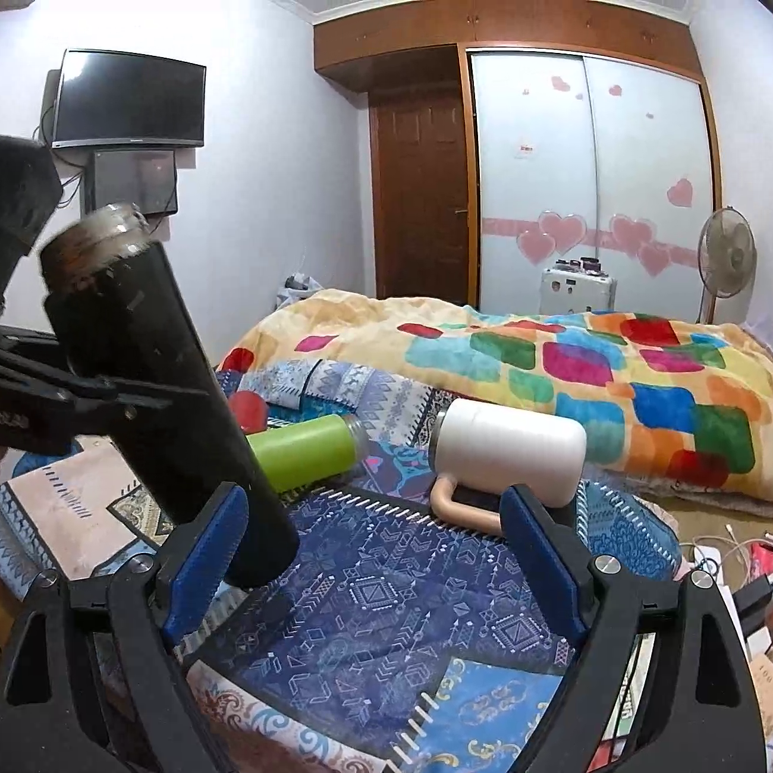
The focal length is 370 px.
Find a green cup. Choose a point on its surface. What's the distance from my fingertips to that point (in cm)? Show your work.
Where the fingertips would meet: at (374, 496), depth: about 12.9 cm
Green cup: at (305, 446), depth: about 34.3 cm
Ahead = object depth - fingertip depth = 34.3 - 12.9 = 21.4 cm
Right of the fingertips: about -6.3 cm
Down from the fingertips: about 1.3 cm
Total distance = sqrt(ahead^2 + right^2 + down^2) = sqrt(21.4^2 + (-6.3)^2 + 1.3^2) = 22.3 cm
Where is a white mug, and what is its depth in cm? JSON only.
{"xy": [508, 446], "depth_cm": 29.5}
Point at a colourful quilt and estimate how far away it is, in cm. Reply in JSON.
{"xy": [591, 381], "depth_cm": 64.5}
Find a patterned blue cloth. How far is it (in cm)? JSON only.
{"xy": [383, 595], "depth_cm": 23.8}
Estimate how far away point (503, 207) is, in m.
1.815
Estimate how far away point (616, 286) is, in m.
1.673
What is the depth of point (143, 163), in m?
0.989
